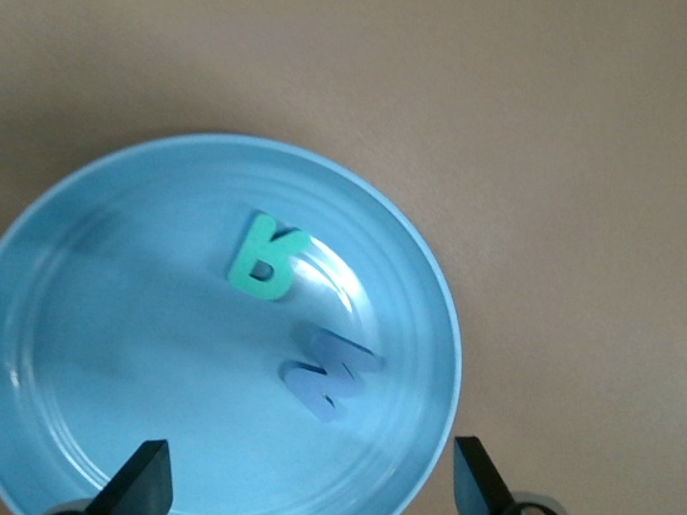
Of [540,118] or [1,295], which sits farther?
[540,118]

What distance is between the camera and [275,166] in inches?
7.47

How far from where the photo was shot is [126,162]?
0.177 meters

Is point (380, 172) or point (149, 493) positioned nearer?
point (149, 493)

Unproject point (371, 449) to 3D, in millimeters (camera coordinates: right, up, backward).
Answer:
(13, -89, -221)

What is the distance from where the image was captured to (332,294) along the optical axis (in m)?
0.214

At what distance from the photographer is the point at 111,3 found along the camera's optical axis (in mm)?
187

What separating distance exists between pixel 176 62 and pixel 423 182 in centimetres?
11.5

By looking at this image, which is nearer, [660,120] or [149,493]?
[149,493]

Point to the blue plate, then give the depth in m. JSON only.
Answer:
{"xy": [443, 305], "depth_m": 0.203}

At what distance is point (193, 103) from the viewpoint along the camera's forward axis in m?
0.197

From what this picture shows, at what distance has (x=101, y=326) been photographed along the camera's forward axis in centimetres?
19.9

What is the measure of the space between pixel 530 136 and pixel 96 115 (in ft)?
0.613

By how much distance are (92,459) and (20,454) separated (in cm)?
2.7

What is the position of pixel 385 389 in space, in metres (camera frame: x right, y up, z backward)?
(0.019, -0.061, -0.220)

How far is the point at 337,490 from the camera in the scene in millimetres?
220

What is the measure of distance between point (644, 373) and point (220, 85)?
25.2 cm

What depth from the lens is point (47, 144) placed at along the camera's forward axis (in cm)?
19.1
